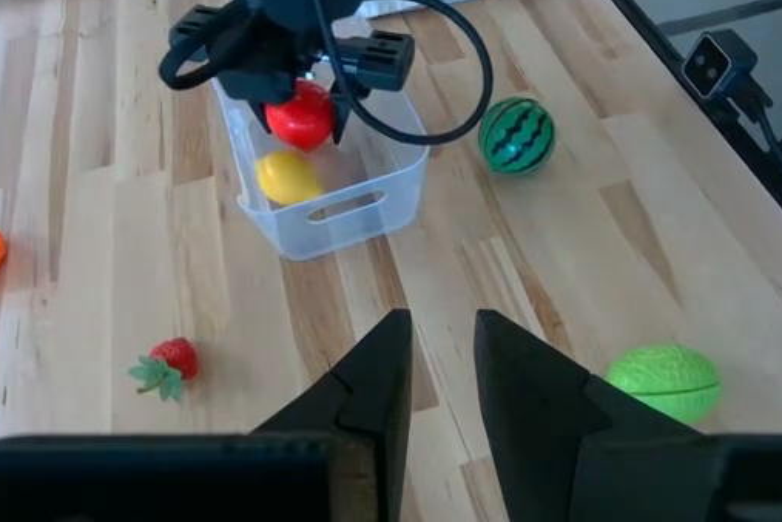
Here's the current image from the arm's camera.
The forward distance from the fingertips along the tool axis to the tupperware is 25.5 cm.
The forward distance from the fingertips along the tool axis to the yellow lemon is 28.1 cm.
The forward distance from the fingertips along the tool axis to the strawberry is 19.0 cm.
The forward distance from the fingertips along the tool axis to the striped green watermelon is 30.6 cm.
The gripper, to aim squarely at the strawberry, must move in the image down.
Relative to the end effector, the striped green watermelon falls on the right.
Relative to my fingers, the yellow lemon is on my left.
